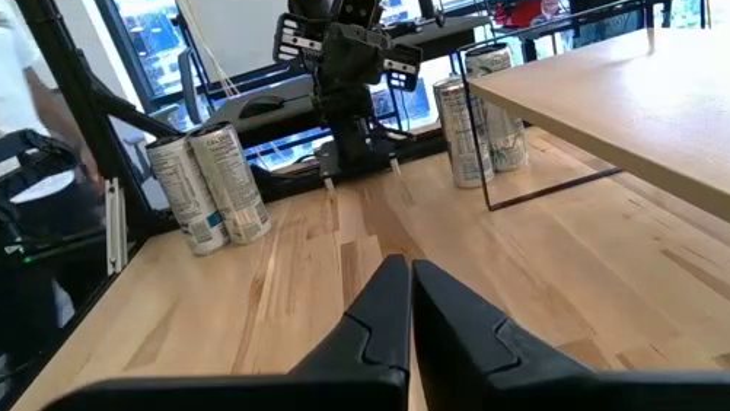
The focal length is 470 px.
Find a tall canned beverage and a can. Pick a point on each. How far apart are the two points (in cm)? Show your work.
Tall canned beverage: pixel (448, 89), depth ≈ 56.4 cm
Can: pixel (169, 152), depth ≈ 58.1 cm
Gap in the image plane ≈ 34.8 cm
Depth gap = 58.1 - 56.4 = 1.7 cm
Distance = √(gap in the image plane² + depth gap²) = √(34.8² + 1.7²) = 34.8 cm
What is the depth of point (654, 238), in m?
0.403
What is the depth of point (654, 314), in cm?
32.6
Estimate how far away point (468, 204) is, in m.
0.563
